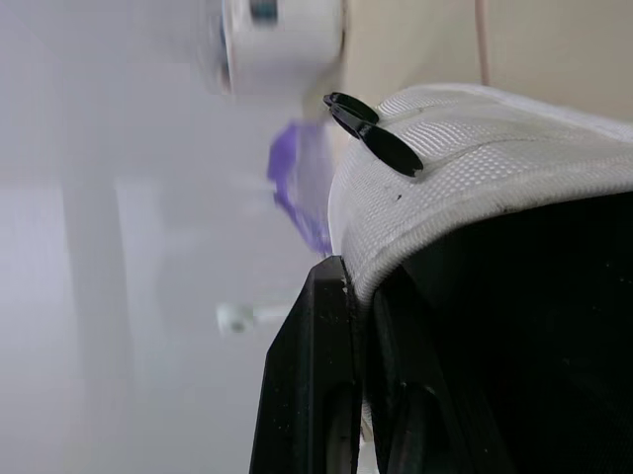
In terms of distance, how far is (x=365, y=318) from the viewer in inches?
2.84

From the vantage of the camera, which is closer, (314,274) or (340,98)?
(314,274)

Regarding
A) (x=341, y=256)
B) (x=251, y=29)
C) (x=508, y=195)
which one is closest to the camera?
(x=508, y=195)

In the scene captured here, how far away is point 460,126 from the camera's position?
0.087m

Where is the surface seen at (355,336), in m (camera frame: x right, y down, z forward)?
(0.006, 0.017, 0.067)

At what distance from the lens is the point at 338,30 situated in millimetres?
344

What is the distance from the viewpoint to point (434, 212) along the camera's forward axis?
0.219 feet

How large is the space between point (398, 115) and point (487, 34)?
109 mm

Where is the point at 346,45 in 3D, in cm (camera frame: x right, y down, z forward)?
(2.8, -18.3, 37.1)

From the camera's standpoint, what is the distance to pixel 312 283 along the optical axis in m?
0.074

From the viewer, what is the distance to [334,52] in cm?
36.0

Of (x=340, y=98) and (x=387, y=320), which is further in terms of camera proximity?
(x=340, y=98)

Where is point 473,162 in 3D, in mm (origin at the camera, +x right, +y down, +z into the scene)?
(28, -14, 71)

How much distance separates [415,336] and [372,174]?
0.137ft

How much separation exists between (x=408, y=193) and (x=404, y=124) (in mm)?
34

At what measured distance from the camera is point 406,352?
0.061 meters

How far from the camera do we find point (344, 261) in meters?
0.082

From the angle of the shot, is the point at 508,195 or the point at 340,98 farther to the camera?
the point at 340,98

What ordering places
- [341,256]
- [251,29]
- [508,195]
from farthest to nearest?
[251,29]
[341,256]
[508,195]

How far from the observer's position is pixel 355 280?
73mm

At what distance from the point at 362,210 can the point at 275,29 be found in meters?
0.315

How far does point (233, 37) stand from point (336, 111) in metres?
0.286
